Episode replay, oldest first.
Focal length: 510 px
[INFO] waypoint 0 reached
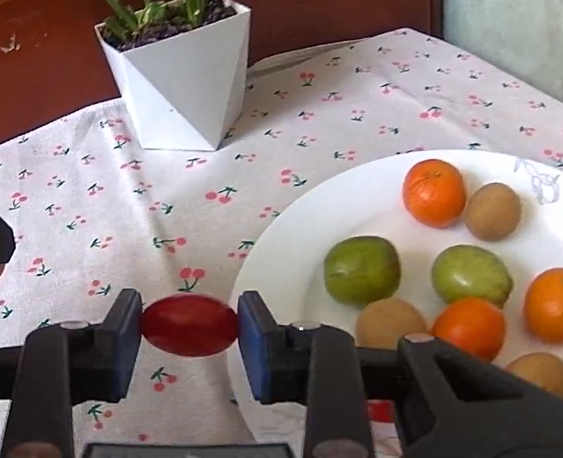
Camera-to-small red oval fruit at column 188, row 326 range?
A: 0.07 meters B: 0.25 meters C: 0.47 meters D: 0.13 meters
D
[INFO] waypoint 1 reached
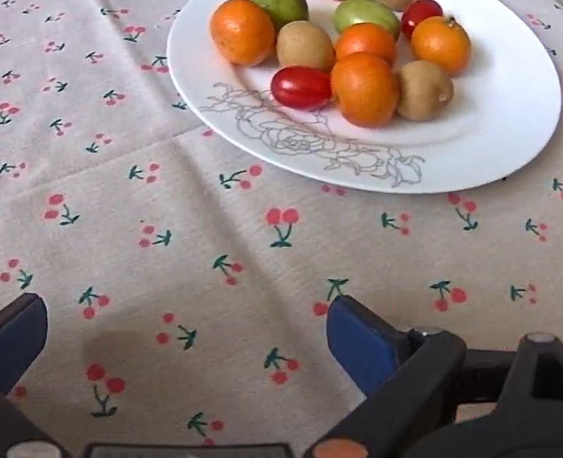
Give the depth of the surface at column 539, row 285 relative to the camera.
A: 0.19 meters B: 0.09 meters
A
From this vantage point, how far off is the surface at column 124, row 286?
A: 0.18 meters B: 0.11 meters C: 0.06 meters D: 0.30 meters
A
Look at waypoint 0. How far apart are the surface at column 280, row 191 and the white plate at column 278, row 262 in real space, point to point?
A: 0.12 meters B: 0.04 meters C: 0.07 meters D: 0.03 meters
C
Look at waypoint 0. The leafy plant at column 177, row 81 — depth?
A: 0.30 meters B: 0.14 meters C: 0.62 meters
A
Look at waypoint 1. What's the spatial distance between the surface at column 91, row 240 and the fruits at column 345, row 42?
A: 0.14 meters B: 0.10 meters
A
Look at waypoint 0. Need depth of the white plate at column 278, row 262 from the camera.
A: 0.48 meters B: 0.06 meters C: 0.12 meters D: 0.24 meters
D
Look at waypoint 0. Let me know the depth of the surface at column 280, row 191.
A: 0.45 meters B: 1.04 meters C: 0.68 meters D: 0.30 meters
D
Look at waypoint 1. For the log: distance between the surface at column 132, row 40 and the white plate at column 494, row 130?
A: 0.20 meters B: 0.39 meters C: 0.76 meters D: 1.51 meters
A
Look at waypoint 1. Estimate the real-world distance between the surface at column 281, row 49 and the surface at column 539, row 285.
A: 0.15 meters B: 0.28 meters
A
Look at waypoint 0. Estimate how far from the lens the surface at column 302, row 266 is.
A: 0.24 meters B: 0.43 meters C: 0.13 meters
A
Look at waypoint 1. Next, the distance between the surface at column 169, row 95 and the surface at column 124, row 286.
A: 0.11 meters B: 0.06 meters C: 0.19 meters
A
